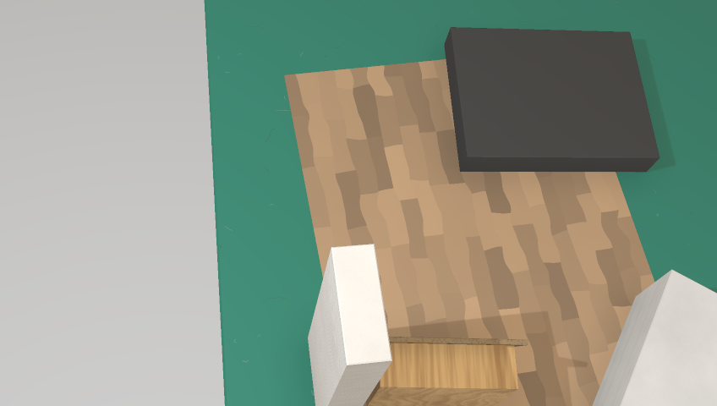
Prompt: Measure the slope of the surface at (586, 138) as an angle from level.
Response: 0 degrees

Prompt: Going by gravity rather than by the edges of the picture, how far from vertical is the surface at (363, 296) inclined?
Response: 90 degrees

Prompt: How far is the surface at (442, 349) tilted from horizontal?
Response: 0 degrees

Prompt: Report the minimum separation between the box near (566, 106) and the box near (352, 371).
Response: 20.9 cm

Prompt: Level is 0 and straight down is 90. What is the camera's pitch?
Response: 64 degrees

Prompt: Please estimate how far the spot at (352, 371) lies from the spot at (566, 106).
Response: 43.0 cm

